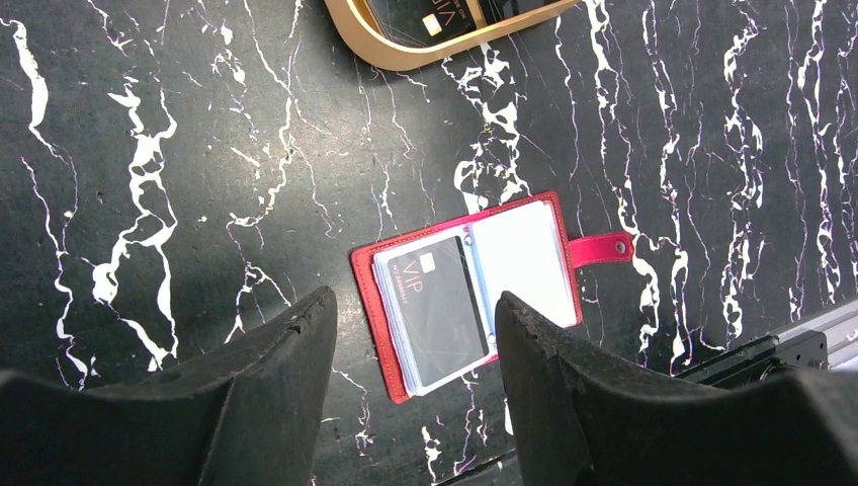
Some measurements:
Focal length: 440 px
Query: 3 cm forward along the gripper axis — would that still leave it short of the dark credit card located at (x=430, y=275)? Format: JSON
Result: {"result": true}
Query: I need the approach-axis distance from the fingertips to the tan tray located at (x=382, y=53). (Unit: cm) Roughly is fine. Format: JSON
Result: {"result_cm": 15}
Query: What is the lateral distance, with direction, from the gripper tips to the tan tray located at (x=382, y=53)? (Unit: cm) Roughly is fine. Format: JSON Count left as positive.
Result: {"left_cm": 2}
